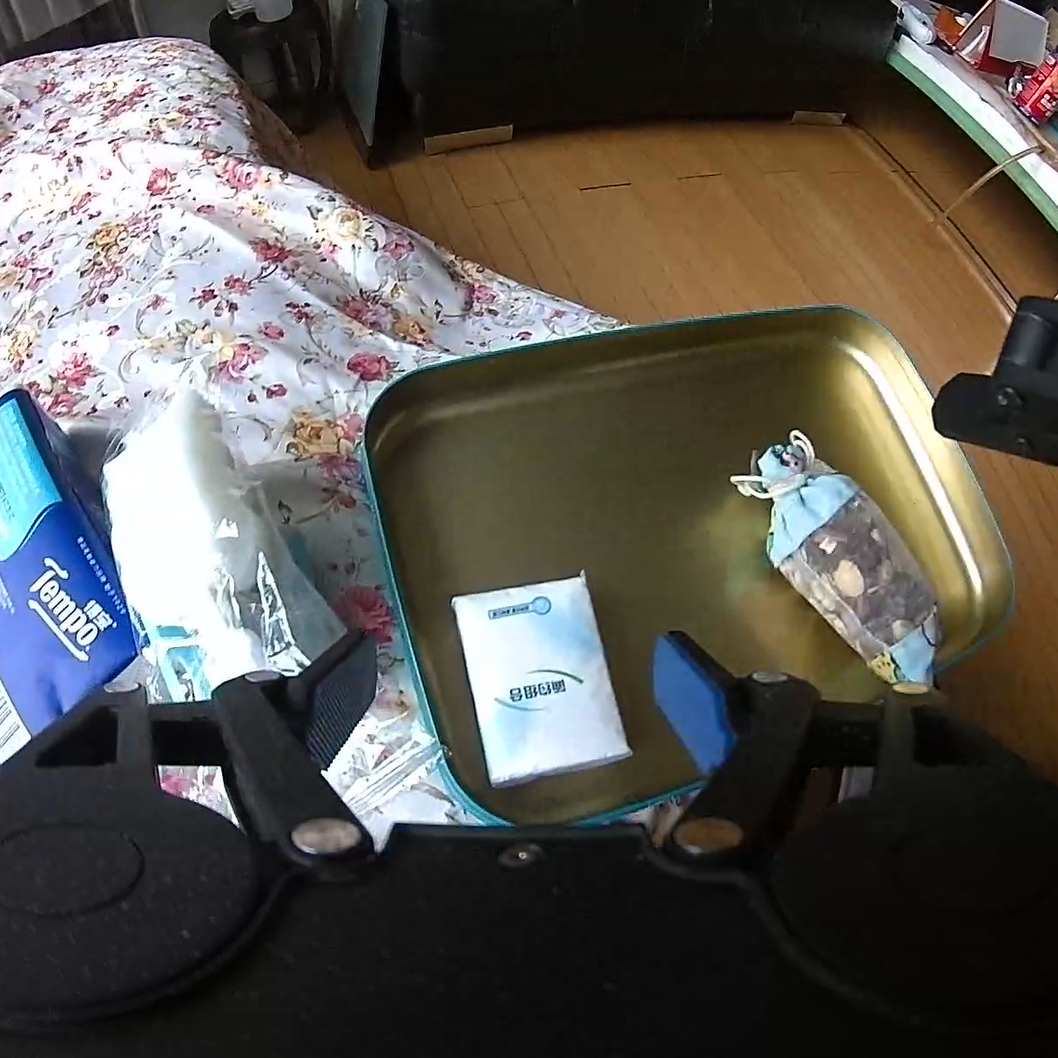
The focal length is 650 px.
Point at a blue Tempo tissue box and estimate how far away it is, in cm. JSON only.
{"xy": [15, 576], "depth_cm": 19.5}
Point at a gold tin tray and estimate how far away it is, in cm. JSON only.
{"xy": [603, 345], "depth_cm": 32.2}
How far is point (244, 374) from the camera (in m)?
0.314
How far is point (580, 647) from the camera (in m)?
0.242
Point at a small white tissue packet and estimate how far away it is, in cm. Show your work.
Pixel: (539, 689)
Edges: (471, 693), (607, 663)
Apparent size = sqrt((607 - 471)^2 + (693 - 663)^2) = 139 px
Physical size ≈ 5.3 cm
Distance = focal length * physical size / apparent size = 650 * 5.3 / 139 = 24.8 cm
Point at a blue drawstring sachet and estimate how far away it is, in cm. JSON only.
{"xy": [846, 558], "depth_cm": 25.7}
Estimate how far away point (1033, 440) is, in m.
0.103
